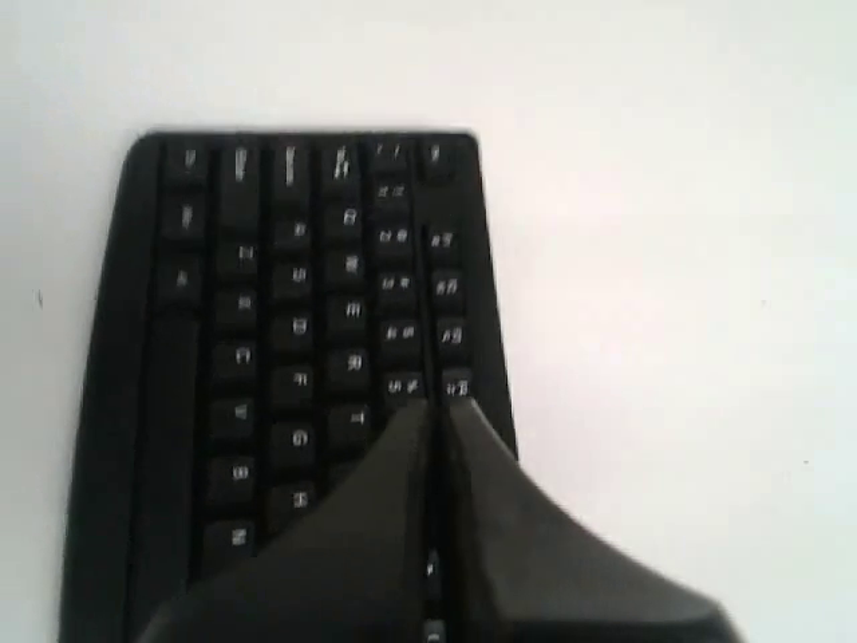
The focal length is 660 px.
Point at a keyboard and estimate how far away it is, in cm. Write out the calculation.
Location: (296, 288)
Endpoints: (85, 387), (506, 387)
Span in pixels = 506 − 85 = 421 px
Real span ≈ 14.4 cm
Distance = focal length × real span / span in pixels = 660 × 14.4 / 421 = 22.6 cm
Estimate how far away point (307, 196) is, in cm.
25.2
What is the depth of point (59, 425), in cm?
22.9
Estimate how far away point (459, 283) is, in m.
0.247
